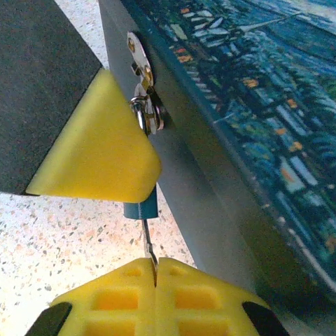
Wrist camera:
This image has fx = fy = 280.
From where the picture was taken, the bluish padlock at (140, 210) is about 91 mm away.
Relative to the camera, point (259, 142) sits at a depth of 62 mm.
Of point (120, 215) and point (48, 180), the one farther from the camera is point (120, 215).
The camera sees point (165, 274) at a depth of 77 mm.
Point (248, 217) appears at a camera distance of 64 mm.
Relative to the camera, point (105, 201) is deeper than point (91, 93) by 102 mm.
